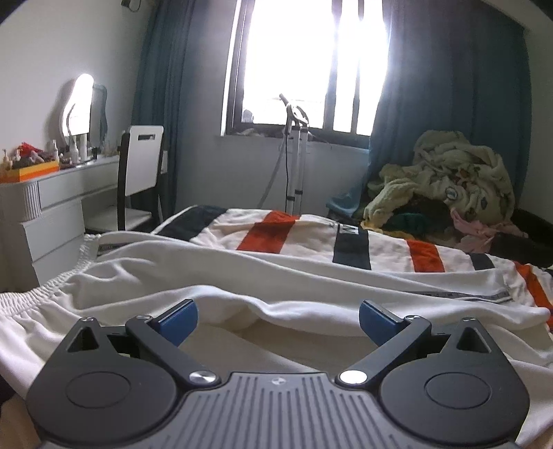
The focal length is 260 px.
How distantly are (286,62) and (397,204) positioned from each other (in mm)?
1379

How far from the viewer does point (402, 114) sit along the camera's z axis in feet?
4.752

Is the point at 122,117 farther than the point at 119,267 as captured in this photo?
Yes

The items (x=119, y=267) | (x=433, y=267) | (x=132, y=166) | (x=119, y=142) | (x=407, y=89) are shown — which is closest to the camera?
(x=119, y=267)

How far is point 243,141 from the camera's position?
5.853ft

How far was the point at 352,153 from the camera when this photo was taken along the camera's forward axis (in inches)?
66.51

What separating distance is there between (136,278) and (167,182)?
1706mm

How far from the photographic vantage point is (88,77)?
105.2 cm

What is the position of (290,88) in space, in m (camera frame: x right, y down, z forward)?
(0.078, -1.154, 1.740)

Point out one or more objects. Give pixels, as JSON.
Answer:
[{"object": "white trousers", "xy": [242, 276]}]

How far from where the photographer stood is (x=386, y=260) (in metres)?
0.604

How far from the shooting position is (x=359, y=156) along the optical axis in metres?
1.684

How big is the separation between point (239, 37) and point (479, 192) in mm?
2076

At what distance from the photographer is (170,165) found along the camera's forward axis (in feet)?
5.930

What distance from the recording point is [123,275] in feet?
1.090

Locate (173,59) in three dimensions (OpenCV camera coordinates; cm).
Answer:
(-84.1, -140.3, 151.2)

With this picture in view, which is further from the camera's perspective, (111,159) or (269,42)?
(269,42)

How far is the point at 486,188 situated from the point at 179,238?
1572 millimetres
